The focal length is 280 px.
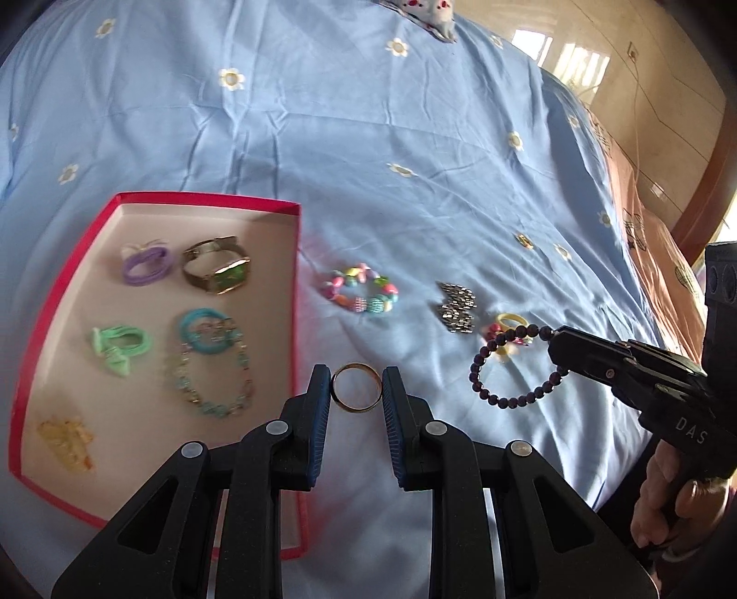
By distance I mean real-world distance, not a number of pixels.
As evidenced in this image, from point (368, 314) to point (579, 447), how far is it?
23.8 cm

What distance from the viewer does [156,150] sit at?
1.025 feet

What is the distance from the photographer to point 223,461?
0.220 ft

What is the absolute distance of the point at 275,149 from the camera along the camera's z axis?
376 millimetres

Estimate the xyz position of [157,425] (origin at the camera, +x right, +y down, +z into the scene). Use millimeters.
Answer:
(-125, 77, 136)

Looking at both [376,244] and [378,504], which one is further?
[376,244]

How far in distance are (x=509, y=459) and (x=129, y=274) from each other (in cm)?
27.3

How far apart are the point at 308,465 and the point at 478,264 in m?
0.31

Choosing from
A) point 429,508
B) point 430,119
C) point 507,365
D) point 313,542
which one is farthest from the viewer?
point 430,119

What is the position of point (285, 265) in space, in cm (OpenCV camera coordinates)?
(-6.1, -3.4, 24.3)

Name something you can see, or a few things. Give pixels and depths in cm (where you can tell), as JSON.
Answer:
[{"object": "green-faced watch", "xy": [216, 270], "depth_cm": 19.5}, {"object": "dark purple bead bracelet", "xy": [511, 368]}, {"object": "silver chain", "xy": [455, 306]}, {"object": "red tray", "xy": [289, 295]}, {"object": "gold ring", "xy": [357, 386]}, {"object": "colourful bead bracelet", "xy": [362, 292]}]

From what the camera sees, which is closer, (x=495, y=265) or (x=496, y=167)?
(x=495, y=265)

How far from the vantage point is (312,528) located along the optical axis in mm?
125

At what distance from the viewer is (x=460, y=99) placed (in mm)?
448

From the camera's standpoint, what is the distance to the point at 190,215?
0.25m

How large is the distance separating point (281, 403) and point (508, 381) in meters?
0.19

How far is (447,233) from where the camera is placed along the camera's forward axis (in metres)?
0.33

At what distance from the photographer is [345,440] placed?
0.17 meters
